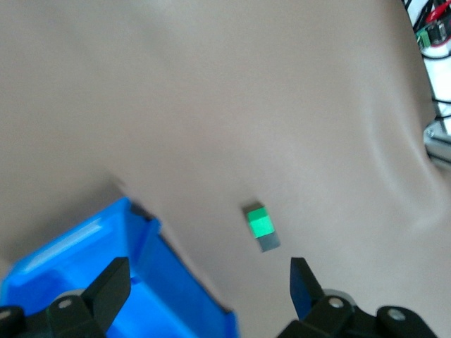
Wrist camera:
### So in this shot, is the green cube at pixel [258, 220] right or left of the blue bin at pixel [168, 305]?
Right.

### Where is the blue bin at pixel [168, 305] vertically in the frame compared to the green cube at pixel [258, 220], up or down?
Down.

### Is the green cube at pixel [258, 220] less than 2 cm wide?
Nope.

